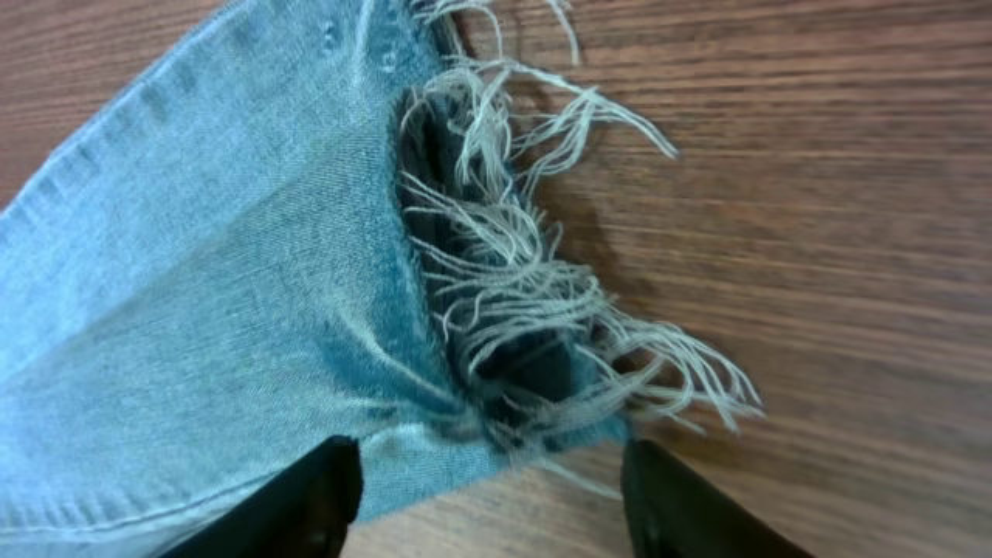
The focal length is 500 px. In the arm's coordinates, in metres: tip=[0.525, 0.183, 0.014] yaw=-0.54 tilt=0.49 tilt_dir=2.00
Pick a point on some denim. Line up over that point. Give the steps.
Denim: pixel (222, 338)
Going straight down, the gripper lands at: (515, 432)
Error right in the picture: about -0.088 m
Error up in the picture: about 0.010 m
Picture right, in the arm's axes = (cos(yaw), sin(yaw)) = (cos(-0.54), sin(-0.54)) = (0.858, -0.514)
Picture up, in the arm's axes = (-sin(yaw), cos(yaw)) = (0.514, 0.858)
Move = error right * picture right + error up * picture up = -0.088 * (0.858, -0.514) + 0.010 * (0.514, 0.858) = (-0.070, 0.054) m
New position = tip + move = (0.525, 0.183) + (-0.070, 0.054) = (0.455, 0.237) m
Length of the move = sqrt((-0.070)^2 + 0.054^2) = 0.088 m
Lined up to begin with (within 0.02 m)? 0.088 >= 0.02, so no
